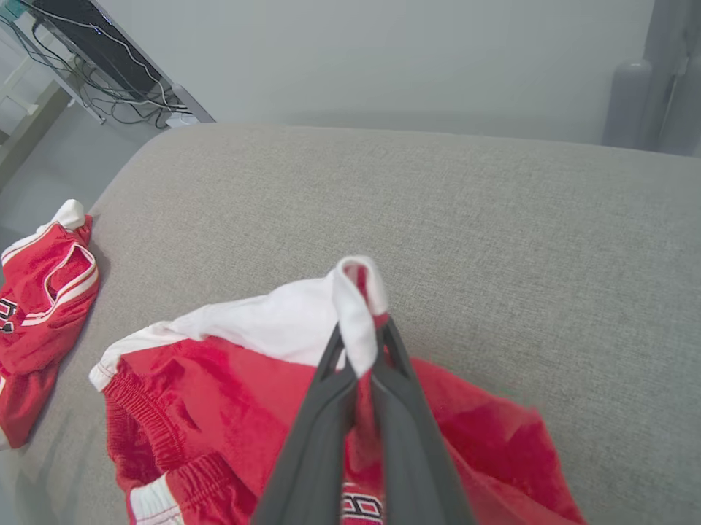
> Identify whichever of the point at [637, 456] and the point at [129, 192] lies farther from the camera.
the point at [129, 192]
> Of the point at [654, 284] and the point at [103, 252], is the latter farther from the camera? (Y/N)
Y
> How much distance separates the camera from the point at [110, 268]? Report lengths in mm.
~404 mm
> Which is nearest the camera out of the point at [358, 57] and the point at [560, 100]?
the point at [560, 100]
